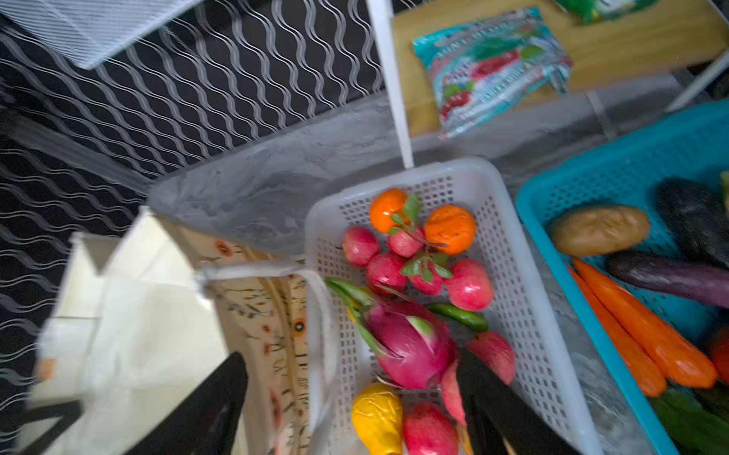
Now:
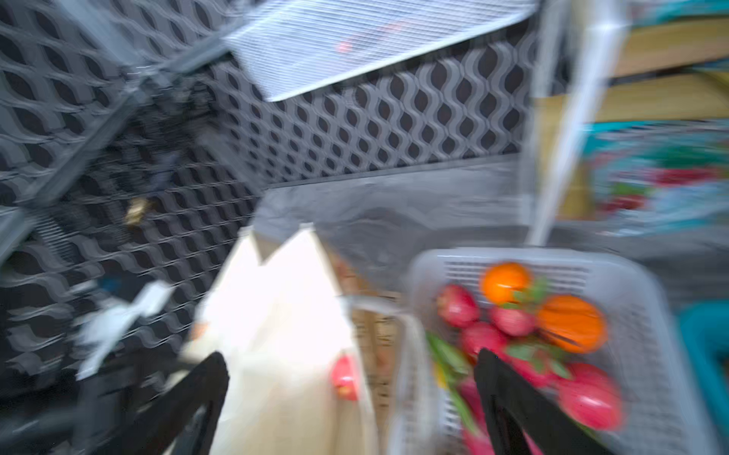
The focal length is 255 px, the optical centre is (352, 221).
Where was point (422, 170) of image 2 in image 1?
[312, 122]
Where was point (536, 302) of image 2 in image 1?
[412, 220]
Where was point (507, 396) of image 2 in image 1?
on the gripper
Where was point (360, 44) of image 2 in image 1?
out of view
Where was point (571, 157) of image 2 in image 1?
[395, 62]
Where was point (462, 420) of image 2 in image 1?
[372, 348]
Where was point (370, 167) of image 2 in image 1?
[262, 132]
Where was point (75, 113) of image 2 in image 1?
out of view
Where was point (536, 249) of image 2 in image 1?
[408, 171]
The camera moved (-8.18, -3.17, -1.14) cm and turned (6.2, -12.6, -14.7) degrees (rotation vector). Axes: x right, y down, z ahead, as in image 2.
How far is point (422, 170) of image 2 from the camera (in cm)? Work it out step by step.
Match in image 1: (312, 122)
Lens distortion: small
Corrected for the turn = (312, 122) rotated by (-6.2, 12.6, 14.7) degrees = (390, 153)
Disparity in x = 390 - 422 = -32 px
Pixels from centre = 390 - 352 = 38 px
Depth = (focal length * move right - pixels from centre * move ahead) / disparity = (255 * (-8.18) - 38 * (-1.14)) / (-32) = (-2085.9 - (-43.32)) / (-32) = -2042.58 / (-32) = 63.8 cm
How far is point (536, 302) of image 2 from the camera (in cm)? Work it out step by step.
Match in image 1: (412, 220)
Lens distortion: small
Corrected for the turn = (412, 220) rotated by (-6.2, 12.6, 14.7) degrees = (470, 273)
Disparity in x = 470 - 536 = -66 px
Pixels from centre = 470 - 352 = 118 px
Depth = (focal length * move right - pixels from centre * move ahead) / disparity = (255 * (-8.18) - 118 * (-1.14)) / (-66) = (-2085.9 - (-134.52)) / (-66) = -1951.38 / (-66) = 29.6 cm
